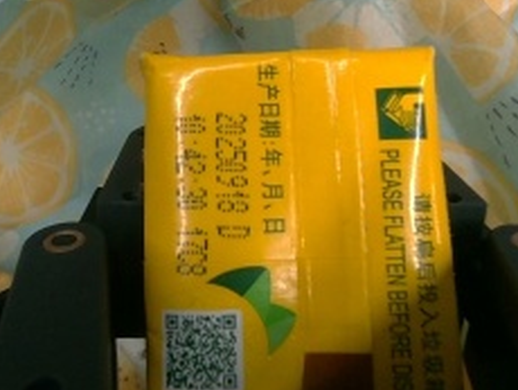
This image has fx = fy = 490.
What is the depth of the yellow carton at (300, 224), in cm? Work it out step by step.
True span ≈ 3.4 cm
Opposite edges: (145, 228), (447, 221)
Apparent span = √((447 − 145)² + (228 − 221)²) = 302 px
Distance from the camera = focal length × true span / apparent span = 490 × 3.4 / 302 = 5.5 cm
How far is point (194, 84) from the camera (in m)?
0.06
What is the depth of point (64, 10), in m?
0.14
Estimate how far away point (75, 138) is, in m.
0.17
